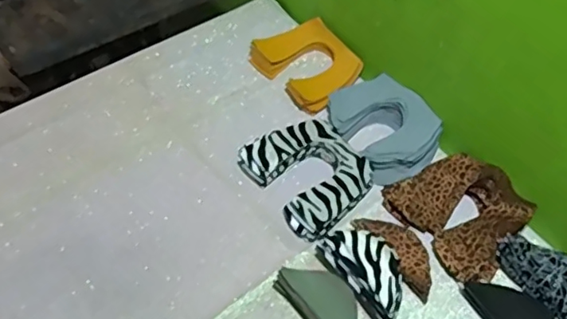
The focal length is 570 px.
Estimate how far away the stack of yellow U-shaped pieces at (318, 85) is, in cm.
89.1
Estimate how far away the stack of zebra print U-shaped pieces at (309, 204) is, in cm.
76.7
